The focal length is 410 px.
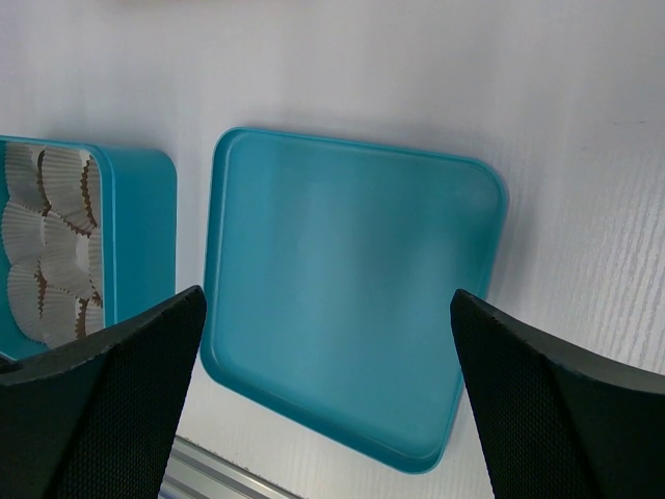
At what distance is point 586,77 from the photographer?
7.21 inches

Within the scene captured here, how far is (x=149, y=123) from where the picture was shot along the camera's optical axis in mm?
310

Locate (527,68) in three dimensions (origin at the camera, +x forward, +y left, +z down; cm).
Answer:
(19.3, -9.3, -8.7)

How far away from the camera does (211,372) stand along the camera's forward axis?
1.004 feet

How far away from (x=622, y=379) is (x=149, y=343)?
0.104 metres

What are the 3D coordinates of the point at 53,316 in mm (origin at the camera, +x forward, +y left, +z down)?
(347, 242, 58)

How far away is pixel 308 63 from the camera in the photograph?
0.244 m

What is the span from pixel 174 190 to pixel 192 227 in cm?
3.1

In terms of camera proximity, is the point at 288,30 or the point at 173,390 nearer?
the point at 173,390

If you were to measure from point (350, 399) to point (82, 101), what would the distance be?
32.6 cm

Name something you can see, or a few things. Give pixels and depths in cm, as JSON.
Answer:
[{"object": "lid", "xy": [343, 208], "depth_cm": 24.6}]

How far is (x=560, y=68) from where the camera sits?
0.614 ft

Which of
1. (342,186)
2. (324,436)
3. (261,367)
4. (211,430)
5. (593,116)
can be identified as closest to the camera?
(593,116)

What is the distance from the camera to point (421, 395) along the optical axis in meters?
0.239

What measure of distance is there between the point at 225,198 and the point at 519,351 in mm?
232

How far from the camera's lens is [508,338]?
3.99 inches

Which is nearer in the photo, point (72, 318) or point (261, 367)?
point (261, 367)

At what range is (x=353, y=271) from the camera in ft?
0.815
